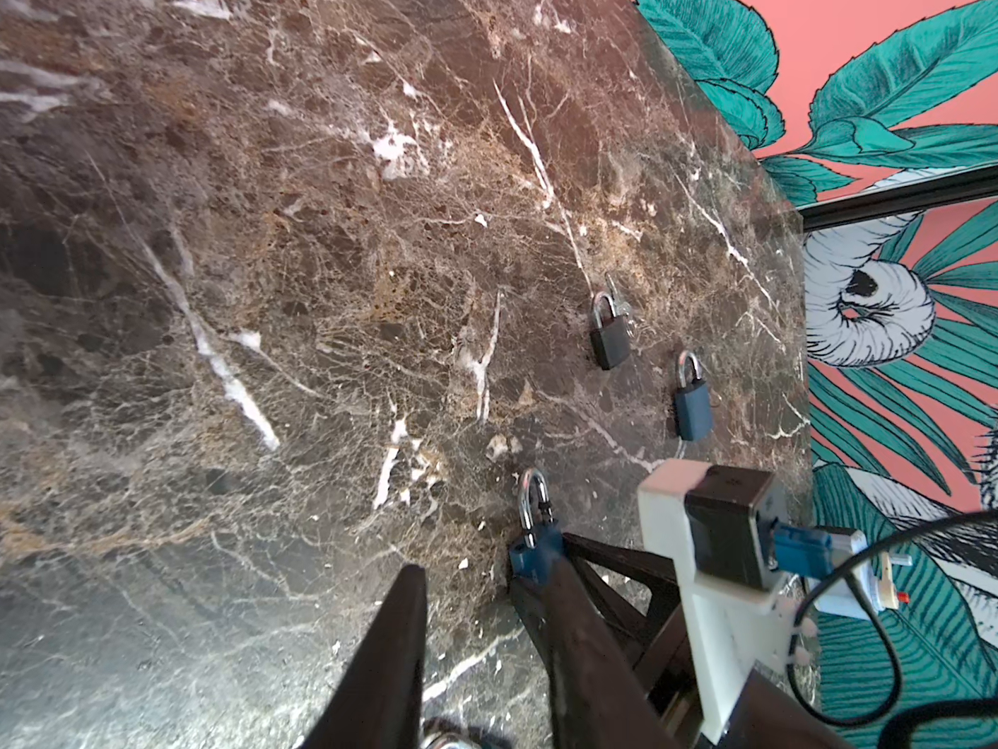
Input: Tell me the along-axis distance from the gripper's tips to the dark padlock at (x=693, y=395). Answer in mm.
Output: Depth-wise, along the approach, the dark padlock at (x=693, y=395) lies in front of the fingers by 272mm.
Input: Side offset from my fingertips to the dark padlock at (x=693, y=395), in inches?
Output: The TCP must translate sideways to align with the dark padlock at (x=693, y=395), by 7.4in right.
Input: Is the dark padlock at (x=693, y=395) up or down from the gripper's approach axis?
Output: In the gripper's frame, pointing straight at the dark padlock at (x=693, y=395) requires the gripper to move down.
